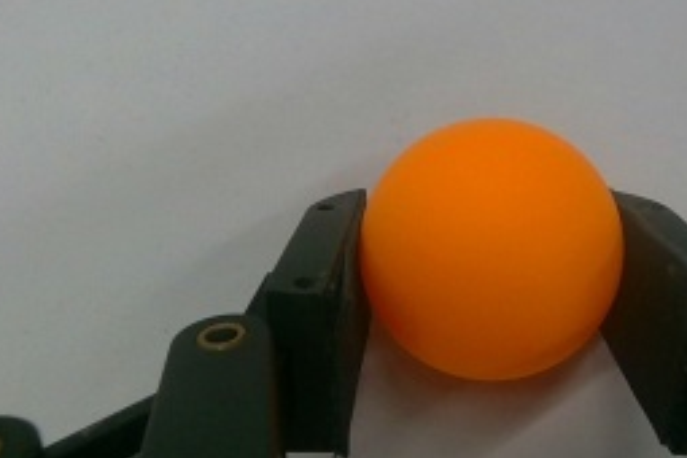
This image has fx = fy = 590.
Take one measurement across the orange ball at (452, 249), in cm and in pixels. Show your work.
Actual span ≈ 3.9 cm
Opposite edges: (359, 249), (620, 249)
Apparent span = 620 - 359 = 261 px
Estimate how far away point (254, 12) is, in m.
0.145
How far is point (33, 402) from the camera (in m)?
0.102
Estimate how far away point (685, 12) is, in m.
0.146
